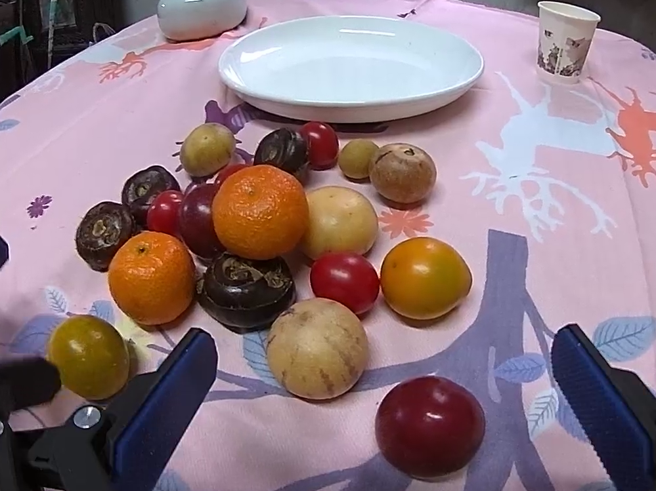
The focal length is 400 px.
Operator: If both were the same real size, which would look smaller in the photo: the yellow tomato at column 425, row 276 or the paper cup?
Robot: the paper cup
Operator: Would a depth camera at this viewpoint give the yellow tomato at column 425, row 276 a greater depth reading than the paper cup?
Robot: no
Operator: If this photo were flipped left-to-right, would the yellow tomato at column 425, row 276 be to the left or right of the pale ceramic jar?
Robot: left
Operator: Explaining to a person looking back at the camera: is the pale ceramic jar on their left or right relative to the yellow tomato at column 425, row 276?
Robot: right
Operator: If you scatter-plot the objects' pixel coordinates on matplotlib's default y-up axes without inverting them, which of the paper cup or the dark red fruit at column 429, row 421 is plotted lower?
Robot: the paper cup
